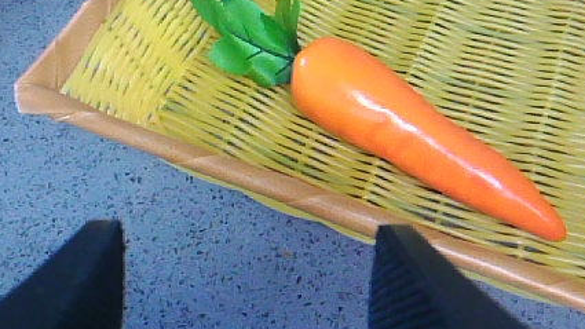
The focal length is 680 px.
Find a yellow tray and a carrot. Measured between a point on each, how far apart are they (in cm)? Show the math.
Yellow tray: at (566, 70), depth ≈ 36.0 cm
Carrot: at (346, 91), depth ≈ 30.9 cm
Offset in the image plane ≈ 12.4 cm
Depth offset = 36.0 - 30.9 = 5.1 cm
Straight-line distance = √(offset in the image plane² + depth offset²) = √(12.4² + 5.1²) = 13.4 cm
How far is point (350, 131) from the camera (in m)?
0.313
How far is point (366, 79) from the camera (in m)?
0.311
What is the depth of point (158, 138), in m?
0.252
